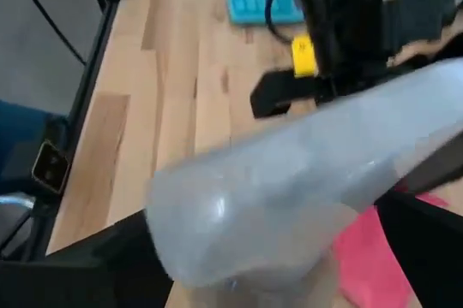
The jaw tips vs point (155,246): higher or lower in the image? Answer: higher
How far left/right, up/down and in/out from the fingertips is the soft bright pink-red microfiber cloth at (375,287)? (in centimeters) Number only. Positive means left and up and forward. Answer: (-10.2, -16.1, 11.2)
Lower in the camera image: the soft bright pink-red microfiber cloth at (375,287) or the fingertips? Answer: the soft bright pink-red microfiber cloth at (375,287)
